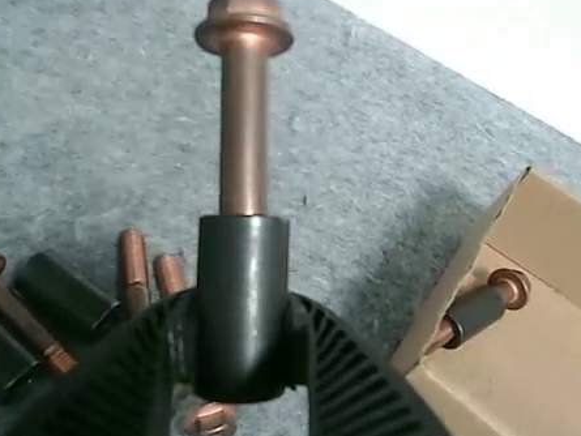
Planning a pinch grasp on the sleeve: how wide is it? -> 17 mm
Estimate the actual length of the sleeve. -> 35 mm
